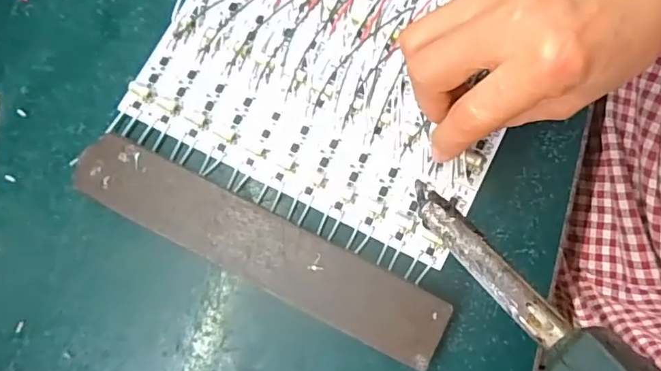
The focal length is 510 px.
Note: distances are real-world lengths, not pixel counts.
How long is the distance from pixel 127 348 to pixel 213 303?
0.156 feet

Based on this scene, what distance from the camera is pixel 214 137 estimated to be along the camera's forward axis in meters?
0.289

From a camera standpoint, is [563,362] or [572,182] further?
[572,182]

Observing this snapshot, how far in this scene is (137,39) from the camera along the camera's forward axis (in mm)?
309

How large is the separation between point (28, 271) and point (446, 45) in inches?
9.47

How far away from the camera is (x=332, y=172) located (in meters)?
0.279

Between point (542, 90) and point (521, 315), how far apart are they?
0.287 feet

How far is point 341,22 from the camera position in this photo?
0.954 feet

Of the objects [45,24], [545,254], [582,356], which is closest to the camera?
[582,356]

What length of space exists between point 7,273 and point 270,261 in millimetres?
140

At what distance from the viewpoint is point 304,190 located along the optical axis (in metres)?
0.279

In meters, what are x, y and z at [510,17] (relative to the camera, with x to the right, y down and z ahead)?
(0.072, -0.067, 0.194)

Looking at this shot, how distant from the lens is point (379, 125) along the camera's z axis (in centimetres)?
27.8

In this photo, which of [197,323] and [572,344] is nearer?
[572,344]

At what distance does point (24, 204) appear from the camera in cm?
29.6

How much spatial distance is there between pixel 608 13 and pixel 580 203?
0.596ft

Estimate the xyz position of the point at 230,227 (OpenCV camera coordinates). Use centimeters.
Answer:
(-4.8, 2.0, 26.5)

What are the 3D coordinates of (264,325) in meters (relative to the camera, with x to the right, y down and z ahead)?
(-0.032, 0.071, 0.272)

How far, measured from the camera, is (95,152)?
0.280m

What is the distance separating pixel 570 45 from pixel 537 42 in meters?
0.012

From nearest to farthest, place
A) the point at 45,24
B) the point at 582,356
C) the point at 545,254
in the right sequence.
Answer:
the point at 582,356 < the point at 545,254 < the point at 45,24

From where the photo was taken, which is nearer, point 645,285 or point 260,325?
point 260,325

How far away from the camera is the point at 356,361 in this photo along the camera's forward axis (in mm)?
264
